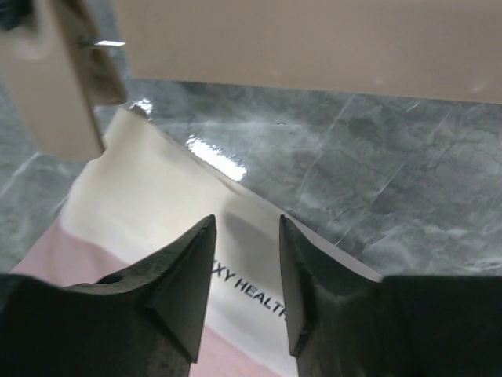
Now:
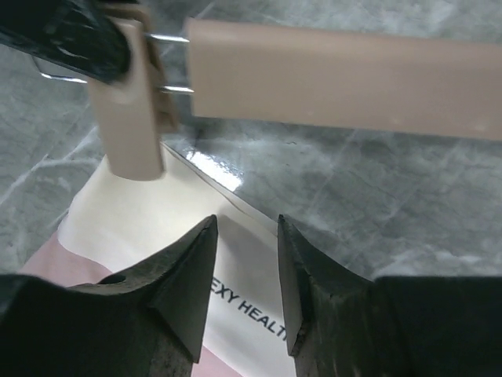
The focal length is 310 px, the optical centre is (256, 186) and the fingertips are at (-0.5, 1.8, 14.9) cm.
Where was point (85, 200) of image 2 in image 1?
[84, 186]
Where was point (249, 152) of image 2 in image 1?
[240, 134]
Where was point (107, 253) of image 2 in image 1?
[109, 237]
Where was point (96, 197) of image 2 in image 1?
[95, 183]
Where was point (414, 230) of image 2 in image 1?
[402, 205]
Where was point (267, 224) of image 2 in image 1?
[262, 204]
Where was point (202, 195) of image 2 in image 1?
[196, 178]
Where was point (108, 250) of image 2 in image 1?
[110, 234]
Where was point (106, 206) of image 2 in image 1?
[104, 191]
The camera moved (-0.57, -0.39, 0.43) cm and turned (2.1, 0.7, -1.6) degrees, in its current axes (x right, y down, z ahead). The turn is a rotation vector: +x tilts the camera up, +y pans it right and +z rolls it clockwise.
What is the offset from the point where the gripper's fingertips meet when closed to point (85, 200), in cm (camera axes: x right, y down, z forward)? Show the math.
Same point in image 1: (84, 186)
Lens distortion: small
Corrected for the turn = (84, 186) rotated by (-2.1, -0.7, 1.6) degrees = (79, 193)
Disparity in y = 193 - 200 = -7 px, too small to triangulate
Estimated depth ≈ 15.9 cm
Right of the camera = (x - centre x) · depth / focal length = (85 - 256) · 15.9 / 310 = -8.8 cm
Down from the camera = (y - centre y) · depth / focal length = (200 - 186) · 15.9 / 310 = 0.7 cm
From the fingertips = (right, down, depth) - fingertips = (-8.8, 0.7, 15.9) - (-0.5, 1.8, 14.9) = (-8.3, -1.1, 1.0) cm
Between the fingers? no
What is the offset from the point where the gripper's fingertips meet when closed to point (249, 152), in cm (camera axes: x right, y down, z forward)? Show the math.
Same point in image 1: (240, 134)
Lens distortion: small
Corrected for the turn = (240, 134) rotated by (-2.1, -0.7, 1.6) degrees = (238, 145)
Disparity in x = 238 - 249 = -11 px
Pixels from centre = 238 - 256 = -18 px
Depth = (focal length · move right - pixels from centre · move ahead) / disparity = (310 · (-0.57) - (-18) · 0.43) / (-11) = (-176.7 - (-7.74)) / (-11) = -168.96 / (-11) = 15.4 cm
Right of the camera = (x - centre x) · depth / focal length = (249 - 256) · 15.4 / 310 = -0.3 cm
Down from the camera = (y - centre y) · depth / focal length = (152 - 186) · 15.4 / 310 = -1.7 cm
From the fingertips = (right, down, depth) - fingertips = (-0.3, -1.7, 15.4) - (-0.5, 1.8, 14.9) = (0.2, -3.5, 0.5) cm
Between the fingers? no
